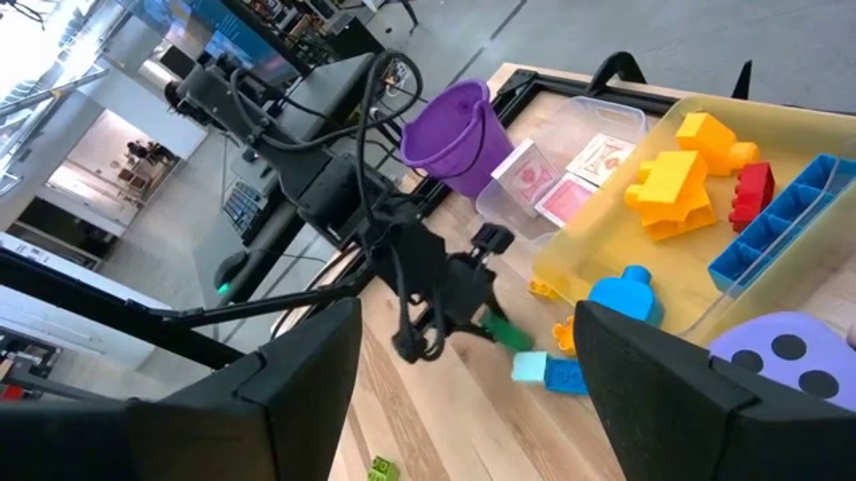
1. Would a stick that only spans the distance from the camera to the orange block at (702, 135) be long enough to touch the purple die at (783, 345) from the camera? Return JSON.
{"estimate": "yes"}
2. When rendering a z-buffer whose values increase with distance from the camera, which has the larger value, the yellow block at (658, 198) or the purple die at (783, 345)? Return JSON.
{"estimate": "the yellow block"}
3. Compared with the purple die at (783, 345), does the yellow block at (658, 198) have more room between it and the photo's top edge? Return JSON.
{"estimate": "no"}
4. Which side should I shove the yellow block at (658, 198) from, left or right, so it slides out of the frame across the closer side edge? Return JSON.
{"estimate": "left"}
